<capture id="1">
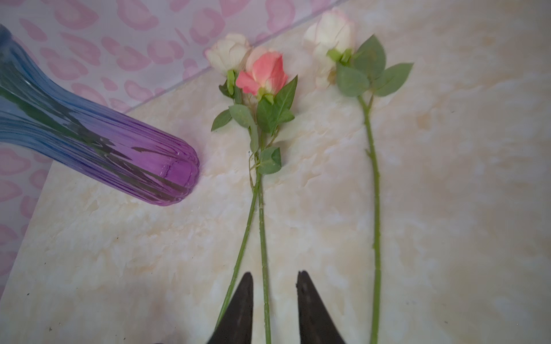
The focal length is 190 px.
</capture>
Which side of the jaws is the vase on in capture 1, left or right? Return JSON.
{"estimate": "left"}
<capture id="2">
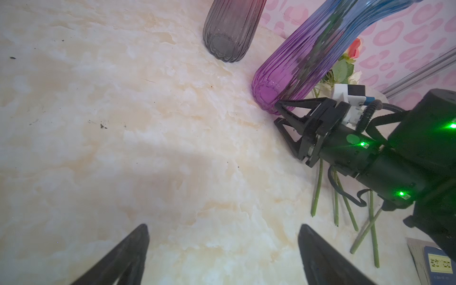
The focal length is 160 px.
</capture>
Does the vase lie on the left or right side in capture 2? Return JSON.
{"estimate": "right"}
